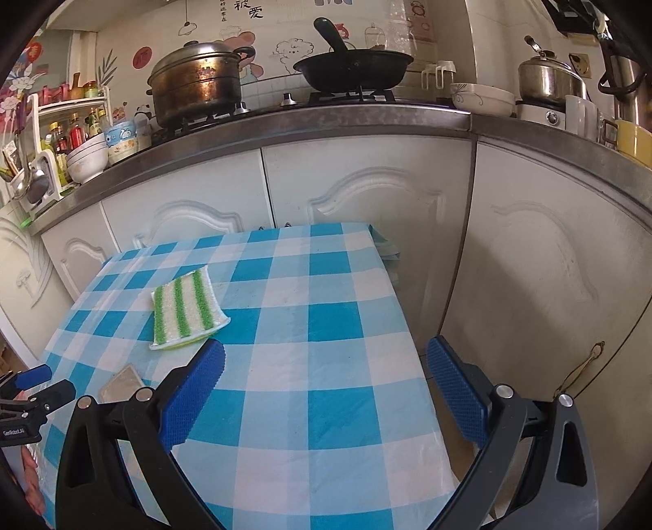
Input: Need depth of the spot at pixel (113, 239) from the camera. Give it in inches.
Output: 17.5 inches
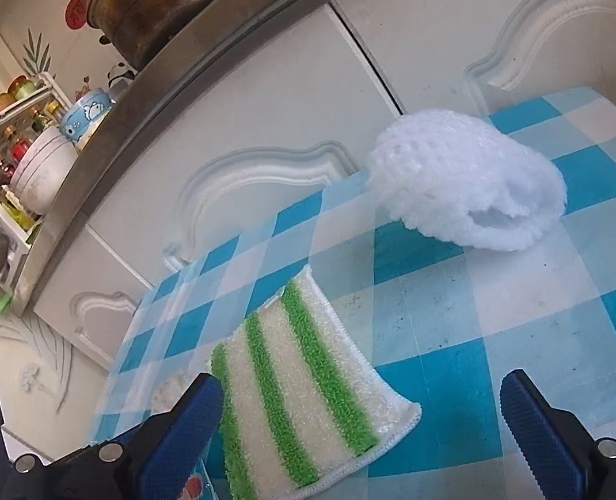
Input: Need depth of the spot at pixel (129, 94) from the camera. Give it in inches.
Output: 11.3 inches
